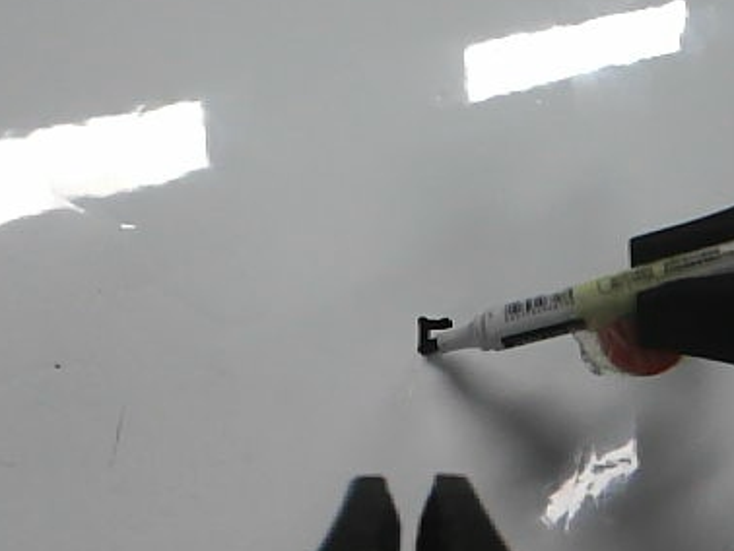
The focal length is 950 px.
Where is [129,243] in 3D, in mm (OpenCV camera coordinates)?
(-67, -9, 276)

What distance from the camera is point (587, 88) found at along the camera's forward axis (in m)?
0.42

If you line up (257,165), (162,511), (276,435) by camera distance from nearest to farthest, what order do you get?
(162,511) → (276,435) → (257,165)

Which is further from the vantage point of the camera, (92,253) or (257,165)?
(257,165)

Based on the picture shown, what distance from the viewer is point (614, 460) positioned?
0.35 meters

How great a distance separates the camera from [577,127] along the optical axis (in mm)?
405

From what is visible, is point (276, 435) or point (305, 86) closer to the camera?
point (276, 435)

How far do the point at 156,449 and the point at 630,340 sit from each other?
144mm

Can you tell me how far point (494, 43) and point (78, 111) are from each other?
183 millimetres

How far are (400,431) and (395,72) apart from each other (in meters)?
0.14

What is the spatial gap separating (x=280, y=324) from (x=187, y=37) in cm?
9.8

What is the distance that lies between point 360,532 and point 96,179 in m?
0.20

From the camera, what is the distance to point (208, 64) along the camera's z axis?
312mm

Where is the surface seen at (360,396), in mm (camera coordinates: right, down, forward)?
(-2, 38, 300)

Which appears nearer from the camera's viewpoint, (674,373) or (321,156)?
(321,156)

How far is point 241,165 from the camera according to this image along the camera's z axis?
0.31 m

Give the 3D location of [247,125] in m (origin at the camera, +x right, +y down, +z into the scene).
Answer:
(-0.039, -0.049, 0.312)

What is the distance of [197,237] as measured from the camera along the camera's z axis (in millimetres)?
288

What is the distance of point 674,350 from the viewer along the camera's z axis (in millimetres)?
287

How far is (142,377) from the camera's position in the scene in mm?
265

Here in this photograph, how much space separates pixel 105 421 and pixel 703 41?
37.1 centimetres

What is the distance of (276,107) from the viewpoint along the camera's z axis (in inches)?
12.66

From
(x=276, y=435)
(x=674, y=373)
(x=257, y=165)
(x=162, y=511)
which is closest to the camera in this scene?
(x=162, y=511)
